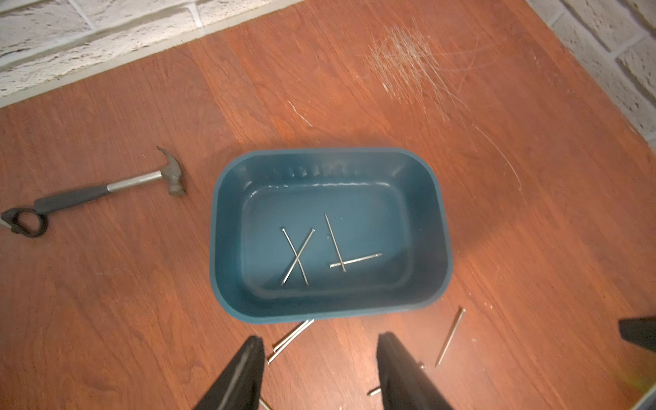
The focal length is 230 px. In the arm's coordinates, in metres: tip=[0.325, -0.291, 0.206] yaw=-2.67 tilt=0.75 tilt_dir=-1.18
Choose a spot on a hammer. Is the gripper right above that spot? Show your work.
Hammer: pixel (60, 201)
Spot straight below the gripper: (312, 300)
Gap right in the picture ≈ -0.309 m
Gap up in the picture ≈ 0.111 m
Picture right, in the arm's axes = (cos(yaw), sin(yaw)) = (cos(-2.67), sin(-2.67)) = (-0.891, -0.454)
Picture up, in the arm's axes = (-sin(yaw), cos(yaw)) = (0.454, -0.891)
Move = gap right × picture right + gap up × picture up = -0.309 × (-0.891, -0.454) + 0.111 × (0.454, -0.891) = (0.326, 0.041) m
Goal = tip + move = (0.325, -0.291) + (0.326, 0.041) = (0.651, -0.250) m
Distance to move = √(0.326² + 0.041²) = 0.329 m
Lined up (within 0.02 m)? 0.329 ≥ 0.02, so no
